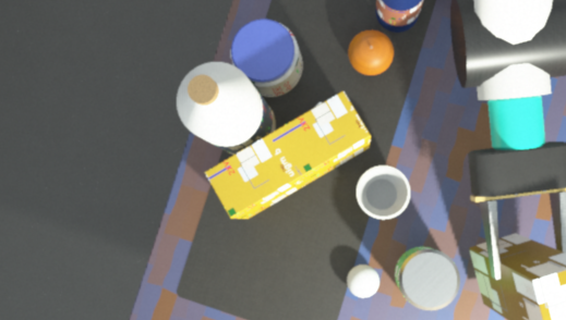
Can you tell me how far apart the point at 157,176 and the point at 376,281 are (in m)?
0.938

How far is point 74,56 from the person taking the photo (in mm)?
1944

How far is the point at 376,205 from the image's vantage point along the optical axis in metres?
1.107

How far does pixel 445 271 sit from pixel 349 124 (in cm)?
21.4

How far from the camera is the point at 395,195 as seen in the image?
1.106 meters

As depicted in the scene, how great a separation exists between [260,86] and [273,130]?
0.085 metres

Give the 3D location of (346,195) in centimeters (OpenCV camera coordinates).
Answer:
(8.7, 4.9, 111.6)

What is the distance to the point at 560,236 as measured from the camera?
952 mm

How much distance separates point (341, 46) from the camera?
3.717 feet

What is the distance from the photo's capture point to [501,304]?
982mm

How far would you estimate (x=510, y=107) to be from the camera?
2.994ft

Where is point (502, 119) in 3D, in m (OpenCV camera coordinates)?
(0.249, -0.046, 0.920)

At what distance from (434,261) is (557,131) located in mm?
270

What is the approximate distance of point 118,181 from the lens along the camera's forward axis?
6.268 ft

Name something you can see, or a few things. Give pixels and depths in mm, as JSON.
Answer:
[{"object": "jar", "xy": [267, 57], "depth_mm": 1029}, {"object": "can", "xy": [428, 278], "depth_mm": 991}, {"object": "ball", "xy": [362, 281], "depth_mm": 1063}]
